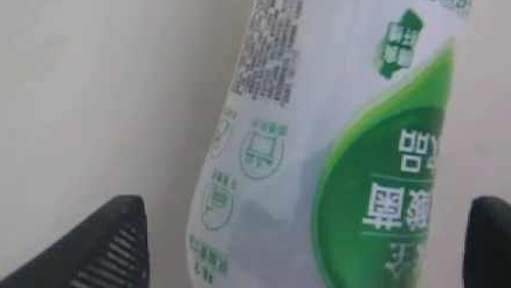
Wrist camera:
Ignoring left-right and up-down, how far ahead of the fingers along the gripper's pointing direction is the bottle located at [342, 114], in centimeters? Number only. 1.7
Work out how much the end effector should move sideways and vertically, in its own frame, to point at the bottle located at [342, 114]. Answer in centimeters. right 0.7 / up 2.1
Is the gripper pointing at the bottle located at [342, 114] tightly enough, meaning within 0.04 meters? yes
